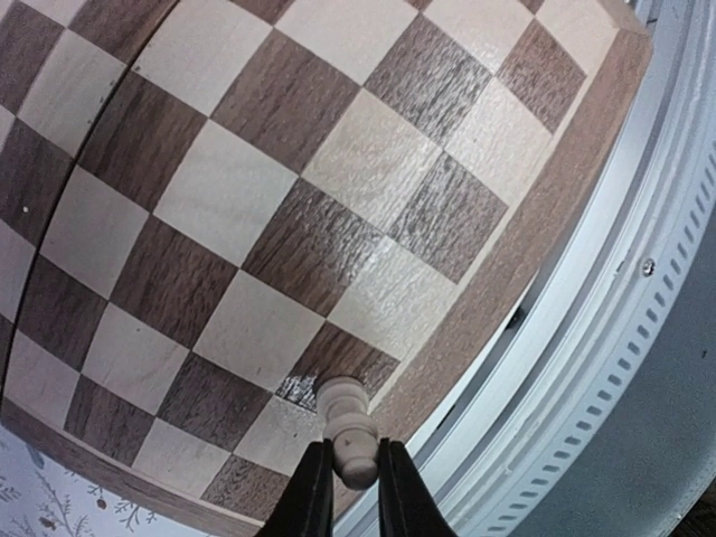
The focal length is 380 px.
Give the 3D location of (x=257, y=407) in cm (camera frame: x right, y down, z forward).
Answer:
(-3.2, 4.7, 11.6)

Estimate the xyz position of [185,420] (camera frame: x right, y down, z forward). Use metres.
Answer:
(-0.057, 0.053, 0.112)

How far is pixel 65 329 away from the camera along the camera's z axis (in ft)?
0.32

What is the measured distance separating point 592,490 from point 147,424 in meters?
0.29

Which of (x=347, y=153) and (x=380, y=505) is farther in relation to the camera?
(x=347, y=153)

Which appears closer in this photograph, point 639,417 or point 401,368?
point 401,368

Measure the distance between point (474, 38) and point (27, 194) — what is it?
0.476 feet

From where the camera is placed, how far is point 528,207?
0.12 m

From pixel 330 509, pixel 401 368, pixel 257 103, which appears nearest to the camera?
pixel 330 509

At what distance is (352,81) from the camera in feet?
0.32

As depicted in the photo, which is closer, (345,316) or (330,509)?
(330,509)

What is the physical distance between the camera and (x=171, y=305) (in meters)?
0.10

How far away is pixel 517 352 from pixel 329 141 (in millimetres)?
126

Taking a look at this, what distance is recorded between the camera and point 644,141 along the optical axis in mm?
150

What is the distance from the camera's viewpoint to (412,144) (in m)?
0.10

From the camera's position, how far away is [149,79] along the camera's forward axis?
0.09m

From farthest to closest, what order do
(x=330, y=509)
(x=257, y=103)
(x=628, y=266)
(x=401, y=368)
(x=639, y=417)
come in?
(x=639, y=417) > (x=628, y=266) > (x=401, y=368) > (x=257, y=103) > (x=330, y=509)

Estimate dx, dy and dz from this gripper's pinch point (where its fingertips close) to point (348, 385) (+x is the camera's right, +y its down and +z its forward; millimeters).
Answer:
(-2, -14, 19)

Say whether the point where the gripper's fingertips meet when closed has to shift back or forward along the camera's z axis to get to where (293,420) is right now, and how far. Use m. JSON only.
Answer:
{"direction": "forward", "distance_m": 0.026}

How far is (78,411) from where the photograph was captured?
4.08 inches

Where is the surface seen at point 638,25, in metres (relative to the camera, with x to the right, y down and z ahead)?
(0.120, -0.101, 0.109)

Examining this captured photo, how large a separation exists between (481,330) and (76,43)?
6.26 inches

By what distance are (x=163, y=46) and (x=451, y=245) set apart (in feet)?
0.34

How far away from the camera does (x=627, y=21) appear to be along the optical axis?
10.7 cm

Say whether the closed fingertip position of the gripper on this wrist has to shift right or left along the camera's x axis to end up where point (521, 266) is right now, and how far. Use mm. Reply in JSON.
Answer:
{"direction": "right", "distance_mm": 57}

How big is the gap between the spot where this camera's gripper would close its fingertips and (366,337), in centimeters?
3.7

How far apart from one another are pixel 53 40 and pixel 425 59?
11.3 centimetres
